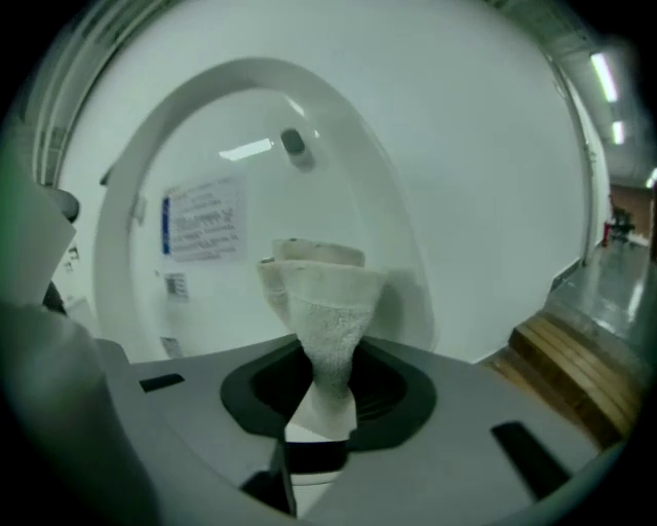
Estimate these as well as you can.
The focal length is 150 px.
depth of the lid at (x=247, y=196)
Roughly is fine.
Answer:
161 millimeters.
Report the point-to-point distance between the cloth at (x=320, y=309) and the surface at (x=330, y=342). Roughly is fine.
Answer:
20 millimeters.
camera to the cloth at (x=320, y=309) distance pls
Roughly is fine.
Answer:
83 millimeters.
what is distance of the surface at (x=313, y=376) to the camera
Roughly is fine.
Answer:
90 millimeters.
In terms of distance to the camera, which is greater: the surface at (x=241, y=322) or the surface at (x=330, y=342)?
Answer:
The surface at (x=241, y=322).
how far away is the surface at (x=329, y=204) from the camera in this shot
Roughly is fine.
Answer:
170 millimeters.
